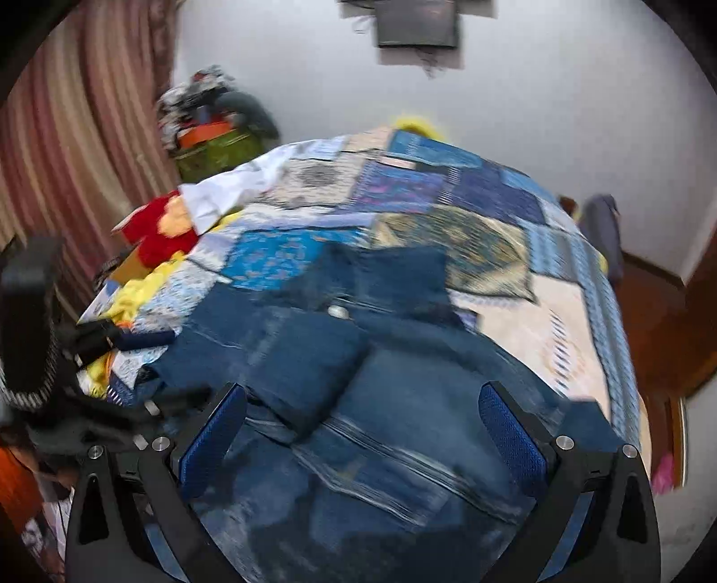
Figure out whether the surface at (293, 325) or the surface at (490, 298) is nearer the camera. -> The surface at (293, 325).
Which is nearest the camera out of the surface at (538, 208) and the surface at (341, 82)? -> The surface at (538, 208).
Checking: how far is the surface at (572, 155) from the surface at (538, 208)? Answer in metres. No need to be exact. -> 1.07 metres.
